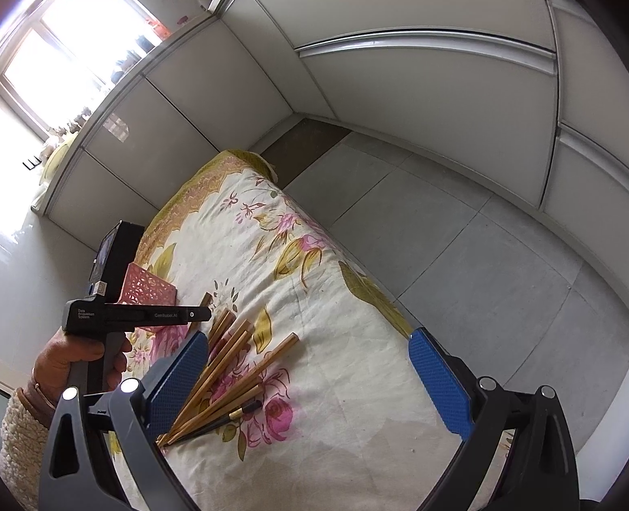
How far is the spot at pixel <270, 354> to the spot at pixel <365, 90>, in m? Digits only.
0.662
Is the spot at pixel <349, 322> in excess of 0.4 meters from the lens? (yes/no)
no
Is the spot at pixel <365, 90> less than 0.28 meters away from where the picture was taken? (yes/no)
no
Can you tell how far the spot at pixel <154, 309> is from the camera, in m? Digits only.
0.195
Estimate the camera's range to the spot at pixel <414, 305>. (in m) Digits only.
0.490
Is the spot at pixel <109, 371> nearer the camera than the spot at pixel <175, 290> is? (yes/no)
yes
